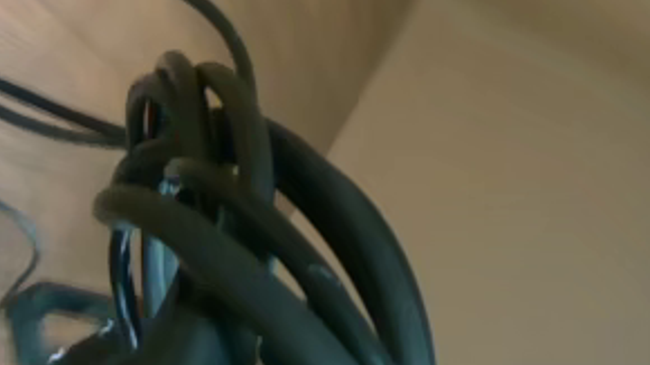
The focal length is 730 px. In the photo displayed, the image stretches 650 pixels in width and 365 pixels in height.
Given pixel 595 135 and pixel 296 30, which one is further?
pixel 595 135

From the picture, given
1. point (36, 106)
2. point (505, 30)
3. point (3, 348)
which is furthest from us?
point (505, 30)

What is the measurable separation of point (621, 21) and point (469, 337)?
41.5 cm

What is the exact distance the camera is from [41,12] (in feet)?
1.168

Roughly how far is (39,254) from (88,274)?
74mm

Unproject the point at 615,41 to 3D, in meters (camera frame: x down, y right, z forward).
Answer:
(-0.166, 0.341, 0.811)

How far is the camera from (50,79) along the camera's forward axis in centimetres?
38.8

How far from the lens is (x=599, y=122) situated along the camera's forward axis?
89.1 cm

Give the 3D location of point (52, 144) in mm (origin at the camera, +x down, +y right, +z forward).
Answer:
(-21, -145, 418)

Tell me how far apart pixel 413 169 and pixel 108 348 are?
662 millimetres

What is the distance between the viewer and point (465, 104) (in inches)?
36.35

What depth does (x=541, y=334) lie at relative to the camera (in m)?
0.869

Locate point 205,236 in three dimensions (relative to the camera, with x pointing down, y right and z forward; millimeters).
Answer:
(6, -13, 88)

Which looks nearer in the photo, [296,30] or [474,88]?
[296,30]

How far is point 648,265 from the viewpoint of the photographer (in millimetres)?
859

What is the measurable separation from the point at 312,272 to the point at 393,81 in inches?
34.42

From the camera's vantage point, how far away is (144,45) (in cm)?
44.4

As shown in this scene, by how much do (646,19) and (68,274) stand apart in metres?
0.602

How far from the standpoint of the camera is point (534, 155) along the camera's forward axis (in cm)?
89.9

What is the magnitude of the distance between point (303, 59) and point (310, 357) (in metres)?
0.625

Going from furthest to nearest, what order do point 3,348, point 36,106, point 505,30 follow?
point 505,30 > point 3,348 > point 36,106

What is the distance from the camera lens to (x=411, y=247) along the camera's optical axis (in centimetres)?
90.8

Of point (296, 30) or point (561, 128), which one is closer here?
point (296, 30)
